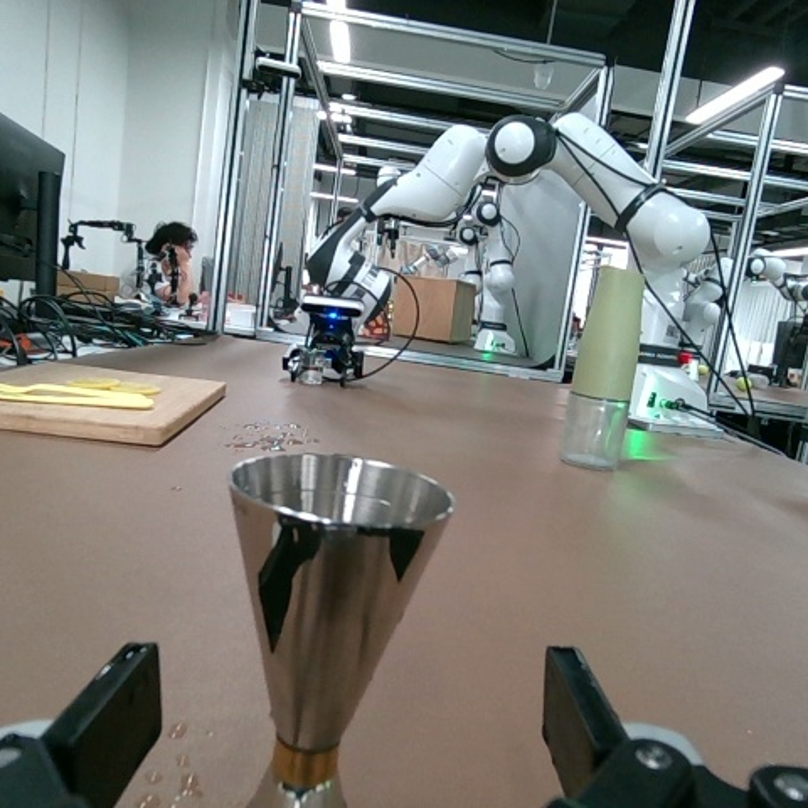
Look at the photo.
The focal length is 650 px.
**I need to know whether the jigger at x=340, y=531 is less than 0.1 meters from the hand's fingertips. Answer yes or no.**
Yes.

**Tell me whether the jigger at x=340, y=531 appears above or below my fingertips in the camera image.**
Above.

